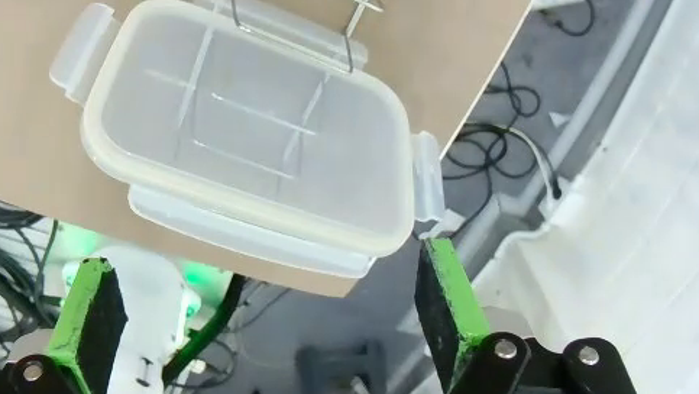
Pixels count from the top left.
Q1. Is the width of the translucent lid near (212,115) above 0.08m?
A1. Yes

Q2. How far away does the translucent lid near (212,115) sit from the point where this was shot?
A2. 0.271m

